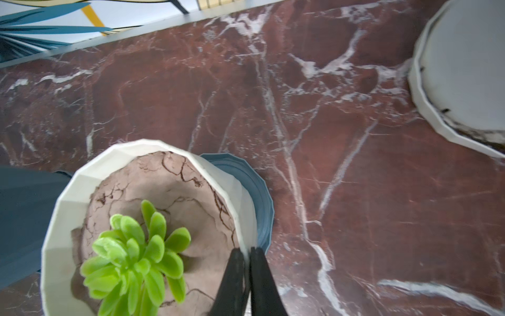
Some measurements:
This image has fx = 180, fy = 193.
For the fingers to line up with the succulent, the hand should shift 67 mm to the left.
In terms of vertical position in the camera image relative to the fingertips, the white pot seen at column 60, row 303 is further down.
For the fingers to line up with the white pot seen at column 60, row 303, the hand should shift 119 mm to the left.
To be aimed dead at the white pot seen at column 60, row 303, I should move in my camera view down.
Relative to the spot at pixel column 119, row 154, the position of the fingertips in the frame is lower.
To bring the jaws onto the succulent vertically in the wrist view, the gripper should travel 7 mm down.
